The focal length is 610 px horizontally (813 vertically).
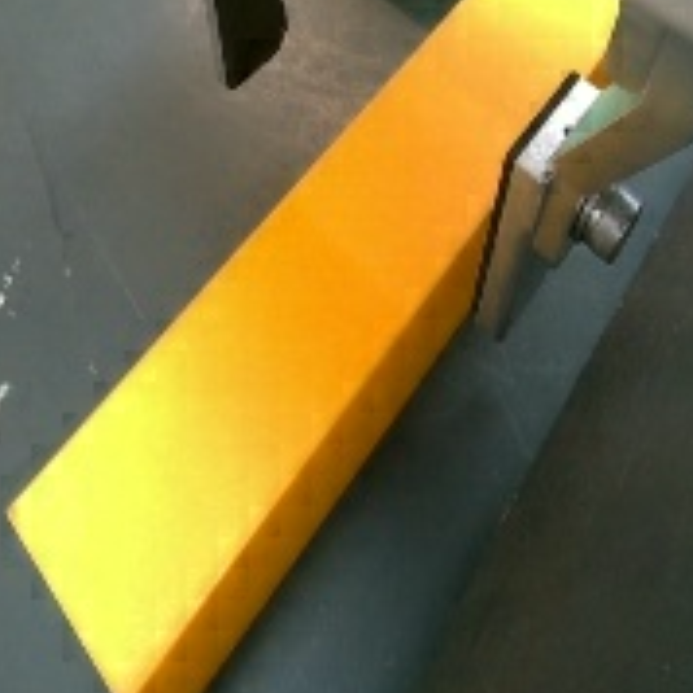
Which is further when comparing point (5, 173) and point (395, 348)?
point (5, 173)

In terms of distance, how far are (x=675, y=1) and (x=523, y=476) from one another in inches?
4.43

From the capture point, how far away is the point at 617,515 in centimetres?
12.0

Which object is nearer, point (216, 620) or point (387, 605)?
point (216, 620)

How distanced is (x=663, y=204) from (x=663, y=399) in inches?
2.76

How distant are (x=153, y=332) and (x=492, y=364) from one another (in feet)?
0.306

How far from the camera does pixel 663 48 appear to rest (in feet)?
0.242

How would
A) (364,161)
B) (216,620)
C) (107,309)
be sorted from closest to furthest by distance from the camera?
(216,620), (364,161), (107,309)

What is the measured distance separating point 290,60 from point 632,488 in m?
0.147

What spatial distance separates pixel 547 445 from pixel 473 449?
19 mm

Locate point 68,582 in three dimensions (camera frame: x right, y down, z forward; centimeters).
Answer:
(-4.9, 3.1, 10.8)

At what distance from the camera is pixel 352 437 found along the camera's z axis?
0.433 feet

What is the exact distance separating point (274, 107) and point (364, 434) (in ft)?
0.328

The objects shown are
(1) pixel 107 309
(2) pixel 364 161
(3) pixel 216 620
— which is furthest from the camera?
(1) pixel 107 309

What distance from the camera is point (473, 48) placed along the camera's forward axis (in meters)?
0.154

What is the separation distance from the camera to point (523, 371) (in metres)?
0.163

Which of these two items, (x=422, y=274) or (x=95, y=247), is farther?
(x=95, y=247)

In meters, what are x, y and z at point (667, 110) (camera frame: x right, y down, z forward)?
(0.042, -0.023, 0.078)

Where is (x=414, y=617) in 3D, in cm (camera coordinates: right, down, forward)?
(1.5, 4.6, 14.2)

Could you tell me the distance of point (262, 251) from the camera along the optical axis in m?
0.132

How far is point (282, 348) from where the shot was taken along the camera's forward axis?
12.5cm

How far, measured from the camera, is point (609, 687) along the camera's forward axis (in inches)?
4.03

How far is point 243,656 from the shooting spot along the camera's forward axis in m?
0.140
